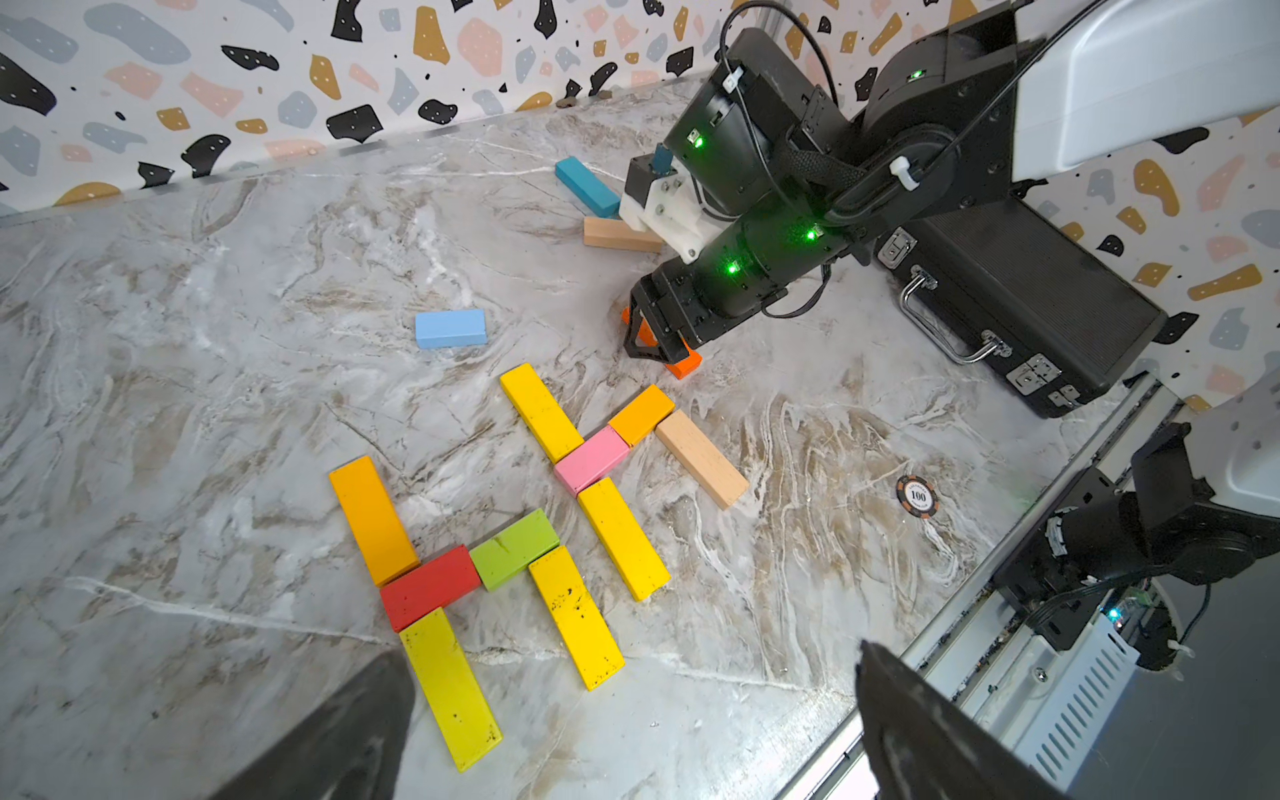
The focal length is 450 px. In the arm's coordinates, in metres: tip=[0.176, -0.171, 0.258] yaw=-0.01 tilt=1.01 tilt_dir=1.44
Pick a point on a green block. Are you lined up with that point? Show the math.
Green block: pixel (514, 549)
Where the gripper would land if lowered vertically: (568, 691)
Error right in the picture: about -0.046 m
Error up in the picture: about 0.085 m
Picture right, in the arm's axes = (cos(yaw), sin(yaw)) = (cos(-0.01), sin(-0.01)) = (1.000, -0.010)
Picture up, in the arm's axes = (-sin(yaw), cos(yaw)) = (0.010, 1.000)
Move = error right * picture right + error up * picture up = -0.046 * (1.000, -0.010) + 0.085 * (0.010, 1.000) = (-0.045, 0.085) m
Target = tip + move = (0.176, -0.171) + (-0.045, 0.085) = (0.131, -0.086) m
Distance to move = sqrt((-0.045)^2 + 0.085^2) = 0.096 m
Lined up (within 0.02 m)? 0.096 >= 0.02, so no
